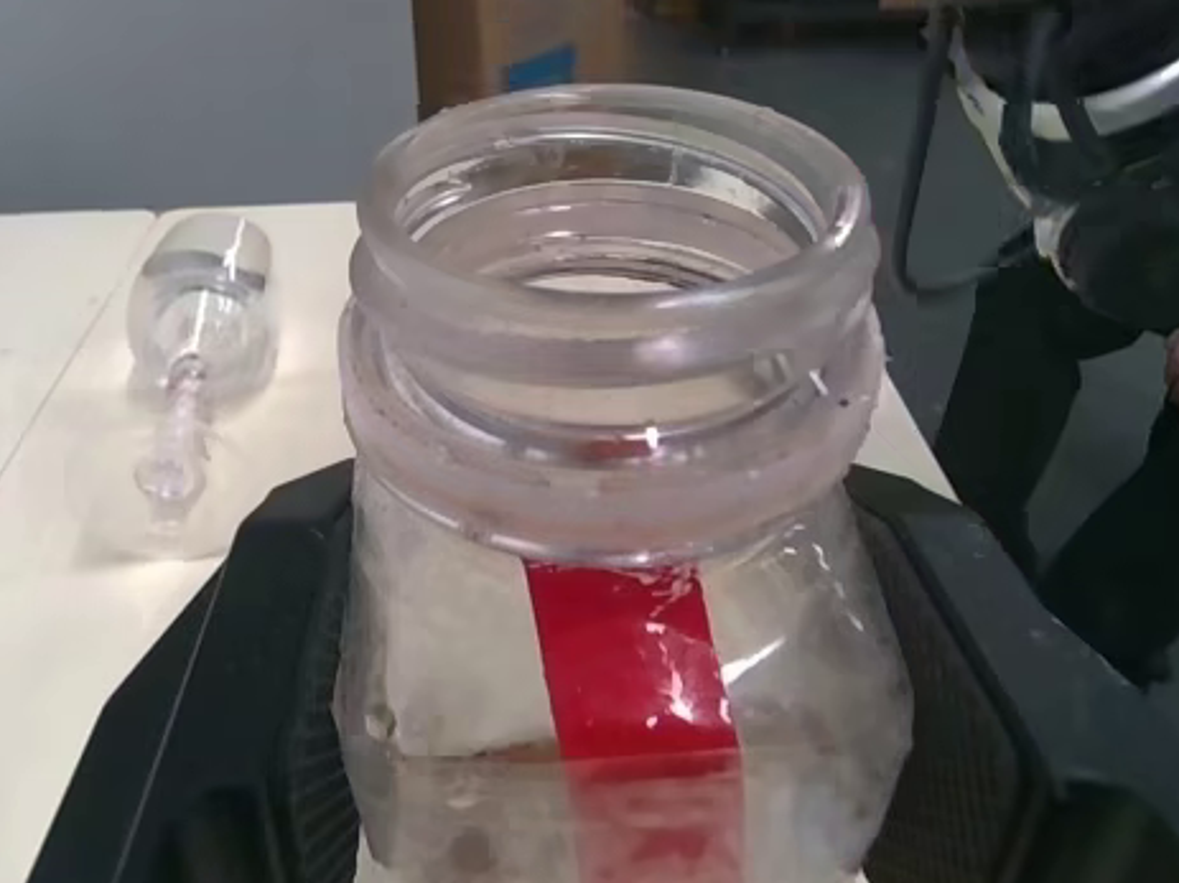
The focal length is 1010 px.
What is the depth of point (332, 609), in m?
0.073
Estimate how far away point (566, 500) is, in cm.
6.6
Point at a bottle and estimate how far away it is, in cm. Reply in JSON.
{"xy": [625, 701], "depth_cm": 6.5}
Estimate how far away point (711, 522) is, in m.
0.068
